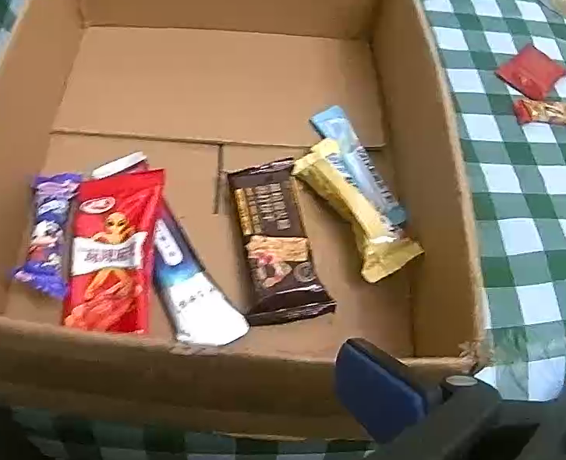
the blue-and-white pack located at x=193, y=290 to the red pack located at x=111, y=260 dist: 5.5 cm.
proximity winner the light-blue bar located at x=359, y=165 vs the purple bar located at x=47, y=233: The purple bar.
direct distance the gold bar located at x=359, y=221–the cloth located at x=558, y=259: 18.6 cm.
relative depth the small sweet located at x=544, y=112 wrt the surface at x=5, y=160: 16.2 cm.
